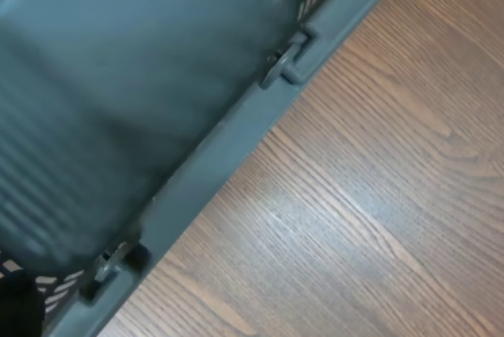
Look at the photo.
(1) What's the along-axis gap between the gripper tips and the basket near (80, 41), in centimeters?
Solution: About 36.1 centimeters.
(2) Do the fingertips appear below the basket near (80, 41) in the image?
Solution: Yes.
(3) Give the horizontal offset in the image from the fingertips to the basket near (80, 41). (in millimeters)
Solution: 176 millimeters left.
